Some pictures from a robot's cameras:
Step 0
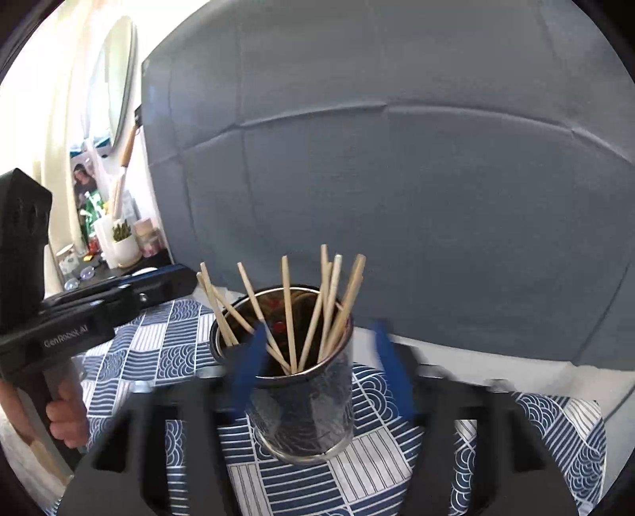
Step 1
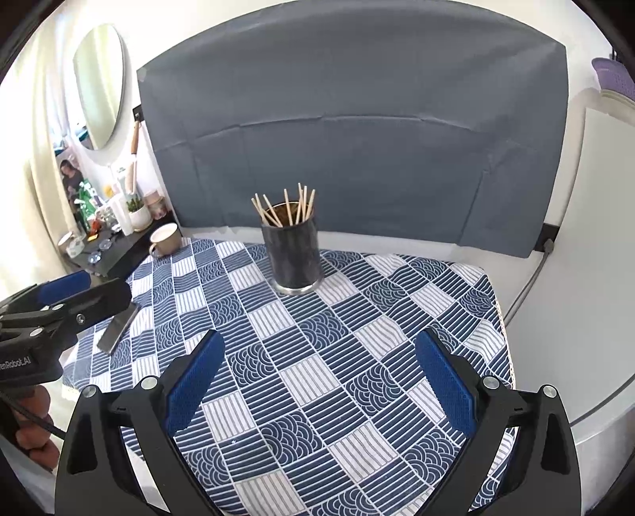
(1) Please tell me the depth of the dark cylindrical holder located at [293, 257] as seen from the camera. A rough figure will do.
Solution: About 46 cm.
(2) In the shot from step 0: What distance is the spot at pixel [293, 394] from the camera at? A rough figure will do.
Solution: About 13 cm.
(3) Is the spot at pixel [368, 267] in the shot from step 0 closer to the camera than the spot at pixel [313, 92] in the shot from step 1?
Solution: Yes.
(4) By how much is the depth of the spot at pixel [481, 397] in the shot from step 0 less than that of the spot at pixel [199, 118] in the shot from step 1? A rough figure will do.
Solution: 45 cm.
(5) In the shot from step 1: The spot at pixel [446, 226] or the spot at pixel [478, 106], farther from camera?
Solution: The spot at pixel [446, 226].
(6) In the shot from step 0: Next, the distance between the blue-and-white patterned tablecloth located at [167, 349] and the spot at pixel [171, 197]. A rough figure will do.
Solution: About 33 cm.
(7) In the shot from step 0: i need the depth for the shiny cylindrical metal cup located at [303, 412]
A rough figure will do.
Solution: About 15 cm.
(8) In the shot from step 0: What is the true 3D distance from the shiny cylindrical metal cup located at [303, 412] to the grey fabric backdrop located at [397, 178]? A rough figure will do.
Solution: About 24 cm.
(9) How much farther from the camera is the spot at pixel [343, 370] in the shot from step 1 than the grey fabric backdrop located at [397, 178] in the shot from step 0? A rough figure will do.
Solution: 13 cm.
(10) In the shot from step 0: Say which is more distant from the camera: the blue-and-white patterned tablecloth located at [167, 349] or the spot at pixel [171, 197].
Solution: The spot at pixel [171, 197].
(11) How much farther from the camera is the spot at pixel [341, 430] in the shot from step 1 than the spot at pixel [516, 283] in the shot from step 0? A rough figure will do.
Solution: 7 cm.
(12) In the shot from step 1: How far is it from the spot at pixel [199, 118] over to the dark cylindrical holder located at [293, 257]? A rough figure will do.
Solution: About 47 cm.
